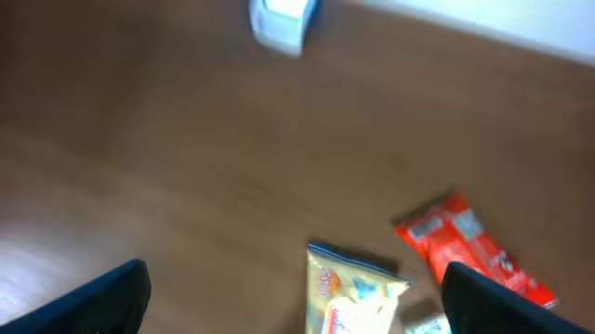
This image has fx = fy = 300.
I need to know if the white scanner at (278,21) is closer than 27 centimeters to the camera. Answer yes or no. No
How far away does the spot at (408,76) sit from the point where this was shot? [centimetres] 48.8
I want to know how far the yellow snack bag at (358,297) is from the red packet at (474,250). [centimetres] 15.8
